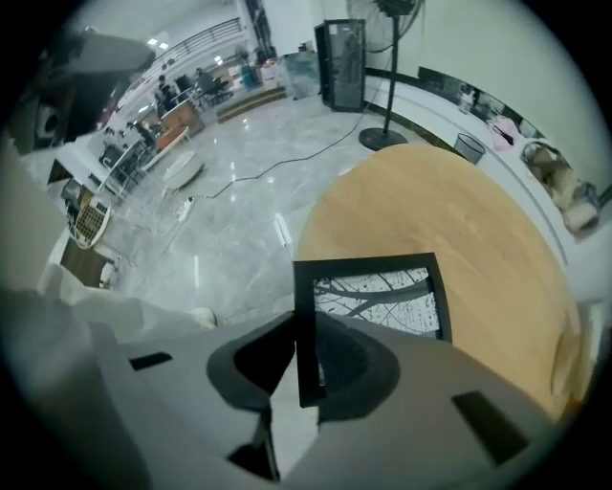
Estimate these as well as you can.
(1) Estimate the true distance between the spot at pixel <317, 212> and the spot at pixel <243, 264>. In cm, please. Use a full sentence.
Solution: The segment joining the spot at pixel <317, 212> and the spot at pixel <243, 264> has a length of 61.1 cm.
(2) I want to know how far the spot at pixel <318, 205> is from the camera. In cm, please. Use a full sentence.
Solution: The camera sees the spot at pixel <318, 205> at a depth of 19.9 cm.
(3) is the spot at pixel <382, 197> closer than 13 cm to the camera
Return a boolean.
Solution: False
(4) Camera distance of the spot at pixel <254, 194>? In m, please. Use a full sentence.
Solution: In camera coordinates, the spot at pixel <254, 194> has a depth of 0.885 m.
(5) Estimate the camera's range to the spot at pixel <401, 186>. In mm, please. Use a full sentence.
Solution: The spot at pixel <401, 186> sits 190 mm from the camera.
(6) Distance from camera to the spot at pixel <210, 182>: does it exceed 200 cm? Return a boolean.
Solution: False
